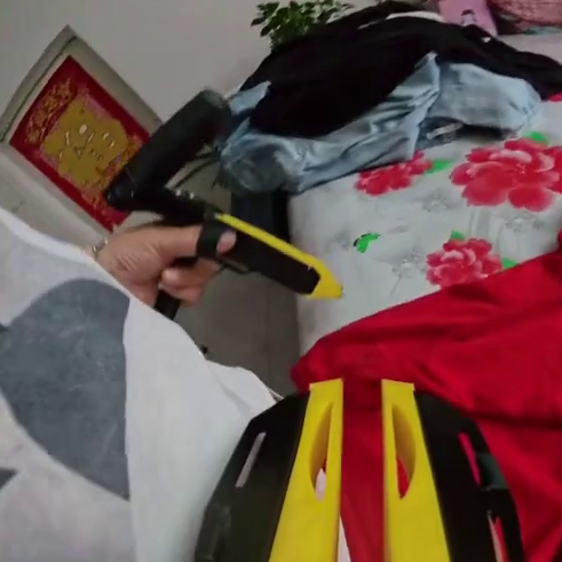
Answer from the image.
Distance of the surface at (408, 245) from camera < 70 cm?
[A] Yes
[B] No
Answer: A
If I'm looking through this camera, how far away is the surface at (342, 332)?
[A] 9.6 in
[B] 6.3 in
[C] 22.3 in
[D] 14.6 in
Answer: D
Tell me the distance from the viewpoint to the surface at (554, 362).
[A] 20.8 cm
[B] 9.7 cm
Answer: A
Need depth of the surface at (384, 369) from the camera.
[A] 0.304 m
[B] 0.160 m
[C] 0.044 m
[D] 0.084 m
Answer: A
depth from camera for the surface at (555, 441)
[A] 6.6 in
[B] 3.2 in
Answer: A
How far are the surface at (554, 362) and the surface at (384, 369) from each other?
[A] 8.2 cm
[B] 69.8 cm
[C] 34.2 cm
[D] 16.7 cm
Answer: D
